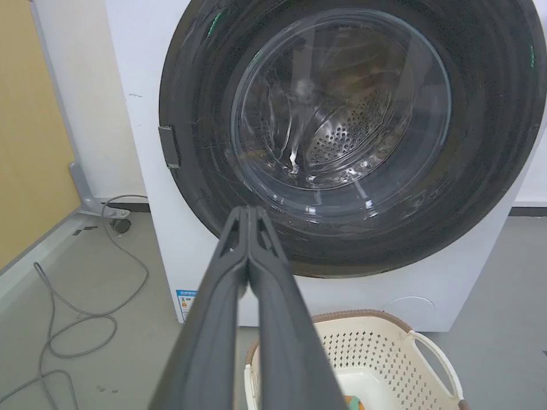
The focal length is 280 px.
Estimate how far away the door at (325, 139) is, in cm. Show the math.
Physical span ≈ 48.9 cm
Endpoints: (161, 139), (535, 139)
Span in the image = 535 − 161 = 374 px
Depth = focal length × physical span ÷ span in the image = 280 × 48.9 ÷ 374 = 36.6 cm
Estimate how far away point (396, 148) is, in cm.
45.7
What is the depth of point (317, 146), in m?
0.475
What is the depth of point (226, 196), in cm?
45.0
